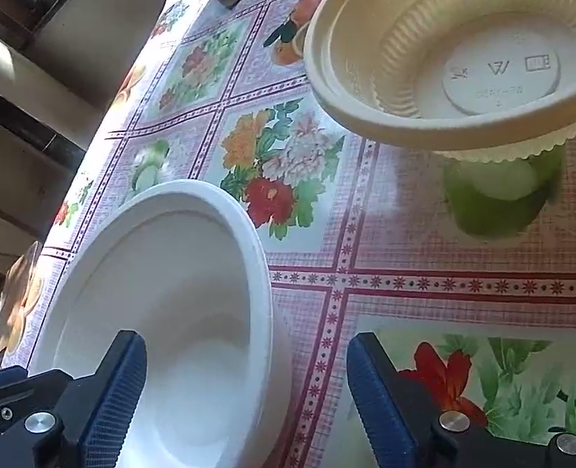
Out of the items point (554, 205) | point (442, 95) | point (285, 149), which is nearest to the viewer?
point (554, 205)

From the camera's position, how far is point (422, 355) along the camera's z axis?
133 millimetres

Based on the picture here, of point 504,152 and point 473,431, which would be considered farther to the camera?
point 504,152

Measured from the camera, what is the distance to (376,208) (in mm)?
172

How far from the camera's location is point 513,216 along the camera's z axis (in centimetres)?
13.3

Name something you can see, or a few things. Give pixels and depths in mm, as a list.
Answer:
- cream ribbed bowl (487, 31): 171 mm

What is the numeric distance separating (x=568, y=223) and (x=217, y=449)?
0.526 ft

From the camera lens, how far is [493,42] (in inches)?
6.58

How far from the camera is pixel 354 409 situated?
138 millimetres

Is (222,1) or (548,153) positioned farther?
(222,1)

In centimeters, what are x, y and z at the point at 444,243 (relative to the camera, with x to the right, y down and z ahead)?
(5.7, 0.4, 14.6)

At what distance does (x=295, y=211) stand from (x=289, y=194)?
11 mm

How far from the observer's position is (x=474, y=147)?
4.13 inches

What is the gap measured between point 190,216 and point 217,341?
0.200 feet

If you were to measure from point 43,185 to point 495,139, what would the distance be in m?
2.222

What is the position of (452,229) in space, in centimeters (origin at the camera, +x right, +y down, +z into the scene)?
(6.0, -0.2, 14.7)

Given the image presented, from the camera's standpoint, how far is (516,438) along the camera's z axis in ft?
0.335

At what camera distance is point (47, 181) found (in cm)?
191.5
